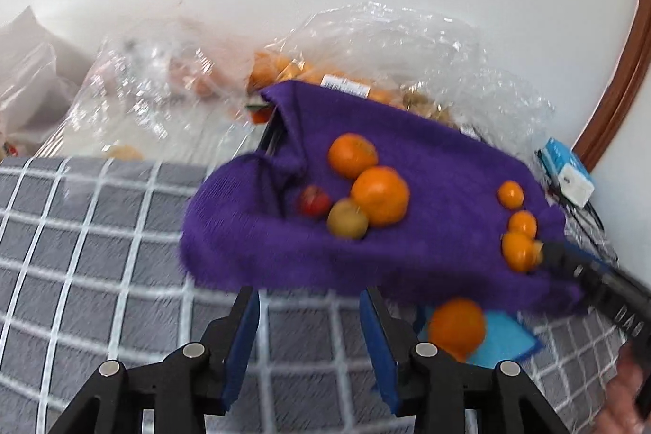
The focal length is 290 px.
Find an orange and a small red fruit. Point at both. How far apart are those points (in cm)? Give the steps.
Orange: pixel (378, 192), depth ≈ 19.1 cm
Small red fruit: pixel (315, 202), depth ≈ 19.3 cm
Gap in the image plane ≈ 4.3 cm
Depth gap = 19.3 - 19.1 = 0.2 cm
Total distance = sqrt(gap in the image plane^2 + depth gap^2) = sqrt(4.3^2 + 0.2^2) = 4.3 cm
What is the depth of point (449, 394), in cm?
5.4
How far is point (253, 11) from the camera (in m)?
0.33
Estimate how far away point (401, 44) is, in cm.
32.9
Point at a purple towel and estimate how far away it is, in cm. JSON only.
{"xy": [244, 232], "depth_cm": 14.7}
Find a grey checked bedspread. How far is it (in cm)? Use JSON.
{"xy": [73, 277], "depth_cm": 13.5}
